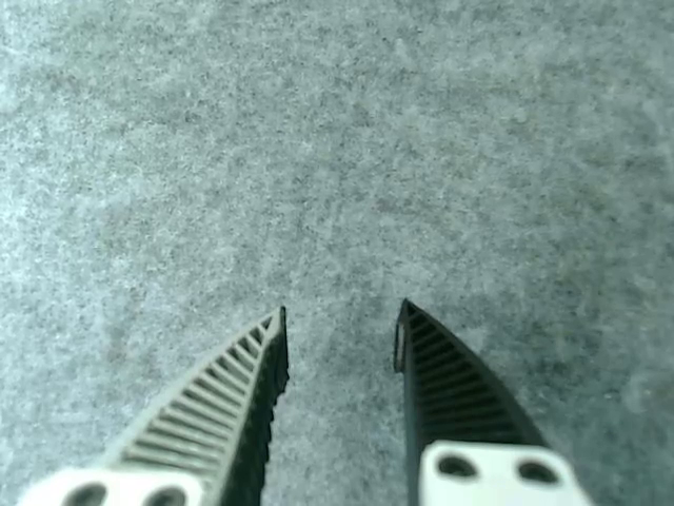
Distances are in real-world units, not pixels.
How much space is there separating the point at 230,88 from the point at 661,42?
13.0 centimetres

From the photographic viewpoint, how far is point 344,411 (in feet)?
0.416

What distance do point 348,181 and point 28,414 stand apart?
0.113 m

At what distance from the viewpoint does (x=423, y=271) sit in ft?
0.436

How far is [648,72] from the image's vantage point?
13.8 centimetres

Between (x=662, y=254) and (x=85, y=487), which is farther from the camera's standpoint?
(x=662, y=254)

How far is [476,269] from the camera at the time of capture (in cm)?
13.2

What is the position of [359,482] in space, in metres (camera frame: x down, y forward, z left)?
(0.058, 0.123, -0.006)

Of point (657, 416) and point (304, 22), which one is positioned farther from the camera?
point (304, 22)

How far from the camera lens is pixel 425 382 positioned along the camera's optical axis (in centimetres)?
9.6

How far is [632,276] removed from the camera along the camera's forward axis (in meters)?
0.127

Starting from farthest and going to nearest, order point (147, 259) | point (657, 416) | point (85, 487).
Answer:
point (147, 259) → point (657, 416) → point (85, 487)

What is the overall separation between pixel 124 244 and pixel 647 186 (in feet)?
0.495

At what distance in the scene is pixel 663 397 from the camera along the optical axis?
120 millimetres

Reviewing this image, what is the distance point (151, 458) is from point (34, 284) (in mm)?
91

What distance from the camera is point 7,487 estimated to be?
13.1cm

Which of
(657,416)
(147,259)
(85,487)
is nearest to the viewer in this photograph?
(85,487)

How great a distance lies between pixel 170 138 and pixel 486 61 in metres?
0.099

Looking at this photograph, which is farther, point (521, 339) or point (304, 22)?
point (304, 22)

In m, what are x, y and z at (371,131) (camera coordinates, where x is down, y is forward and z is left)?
(-0.038, 0.143, -0.010)

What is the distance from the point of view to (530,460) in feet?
0.238

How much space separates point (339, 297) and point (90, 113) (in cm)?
10.0

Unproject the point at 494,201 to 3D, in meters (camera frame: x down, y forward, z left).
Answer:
(-0.015, 0.135, -0.045)
